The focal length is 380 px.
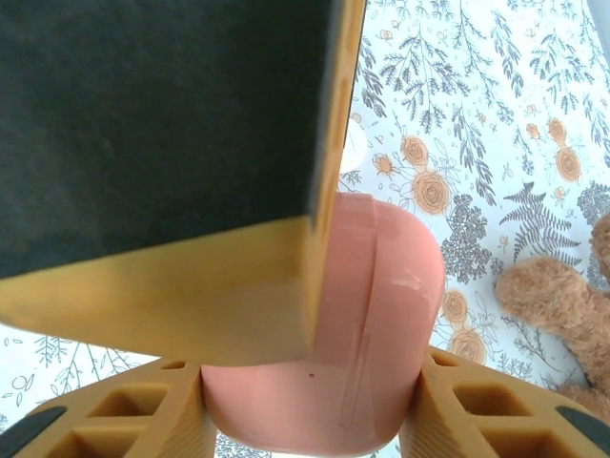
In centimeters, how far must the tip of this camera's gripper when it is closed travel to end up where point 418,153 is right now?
30.1

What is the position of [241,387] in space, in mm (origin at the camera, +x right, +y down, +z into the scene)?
(-12, 30, 70)

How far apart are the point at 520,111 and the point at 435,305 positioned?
432mm

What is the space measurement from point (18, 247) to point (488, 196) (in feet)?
1.312

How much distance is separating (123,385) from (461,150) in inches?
14.65

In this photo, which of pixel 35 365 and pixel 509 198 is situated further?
pixel 509 198

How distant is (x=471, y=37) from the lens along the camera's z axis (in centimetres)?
40.6

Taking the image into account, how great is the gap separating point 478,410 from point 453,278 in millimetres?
288

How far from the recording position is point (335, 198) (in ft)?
0.215

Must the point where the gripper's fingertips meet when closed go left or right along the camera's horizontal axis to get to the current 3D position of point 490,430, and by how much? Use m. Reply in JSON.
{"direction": "right", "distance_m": 0.028}

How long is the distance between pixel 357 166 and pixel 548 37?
0.324m

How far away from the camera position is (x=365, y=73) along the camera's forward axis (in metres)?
0.351

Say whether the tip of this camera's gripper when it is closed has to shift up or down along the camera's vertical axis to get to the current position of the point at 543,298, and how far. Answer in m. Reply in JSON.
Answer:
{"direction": "down", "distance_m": 0.022}

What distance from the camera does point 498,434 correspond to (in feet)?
0.192

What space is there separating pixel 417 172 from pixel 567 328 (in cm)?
18.3

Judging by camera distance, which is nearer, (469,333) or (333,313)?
(333,313)

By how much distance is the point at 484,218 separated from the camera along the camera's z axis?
36.7cm

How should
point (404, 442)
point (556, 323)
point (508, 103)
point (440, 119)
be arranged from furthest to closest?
1. point (508, 103)
2. point (440, 119)
3. point (556, 323)
4. point (404, 442)

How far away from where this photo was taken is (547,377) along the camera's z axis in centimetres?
35.8

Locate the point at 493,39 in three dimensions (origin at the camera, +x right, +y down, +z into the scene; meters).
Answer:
(0.209, -0.211, 0.416)

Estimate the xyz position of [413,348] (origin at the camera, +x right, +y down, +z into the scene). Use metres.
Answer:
(0.019, 0.021, 0.066)

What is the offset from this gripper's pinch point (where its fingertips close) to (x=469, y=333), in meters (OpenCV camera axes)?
(0.147, 0.061, 0.245)

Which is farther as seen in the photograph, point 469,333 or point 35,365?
point 469,333

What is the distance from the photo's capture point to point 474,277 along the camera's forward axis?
1.151 ft

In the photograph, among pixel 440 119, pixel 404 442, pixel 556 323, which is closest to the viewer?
pixel 404 442

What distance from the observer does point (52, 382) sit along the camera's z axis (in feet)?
0.761

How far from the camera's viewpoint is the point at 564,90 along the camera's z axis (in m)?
0.440
